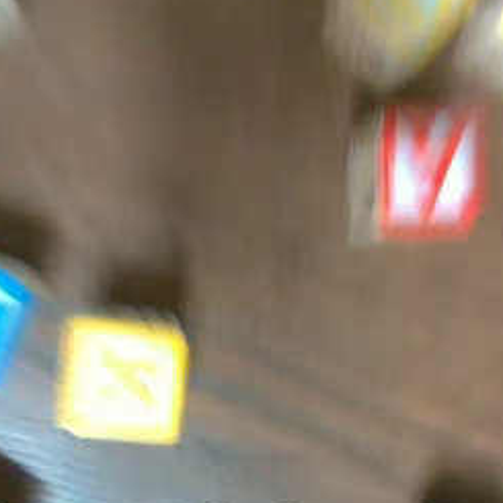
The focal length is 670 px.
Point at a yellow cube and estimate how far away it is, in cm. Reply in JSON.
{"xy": [122, 354], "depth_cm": 18.1}
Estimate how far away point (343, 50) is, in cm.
21.2
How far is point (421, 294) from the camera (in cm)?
22.4
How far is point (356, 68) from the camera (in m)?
0.213
